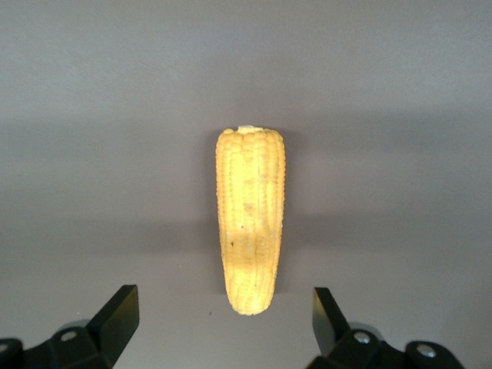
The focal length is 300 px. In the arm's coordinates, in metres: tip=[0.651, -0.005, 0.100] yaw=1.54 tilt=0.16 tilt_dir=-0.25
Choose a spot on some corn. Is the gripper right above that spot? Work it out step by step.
Corn: at (250, 218)
Spot straight below the gripper: (235, 245)
Gap right in the image: about 0.012 m
Gap up in the image: about 0.022 m
Image right, in the arm's axes = (cos(yaw), sin(yaw)) = (cos(1.54), sin(1.54)) = (0.031, 1.000)
Image up, in the arm's axes = (-sin(yaw), cos(yaw)) = (-1.000, 0.031)
Move = gap right * image right + gap up * image up = 0.012 * (0.031, 1.000) + 0.022 * (-1.000, 0.031) = (-0.022, 0.013) m
New position = tip + move = (0.651, -0.005) + (-0.022, 0.013) = (0.629, 0.008) m
Distance to move = sqrt((-0.022)^2 + 0.013^2) = 0.026 m
Lined up (within 0.02 m)? 0.026 >= 0.02, so no
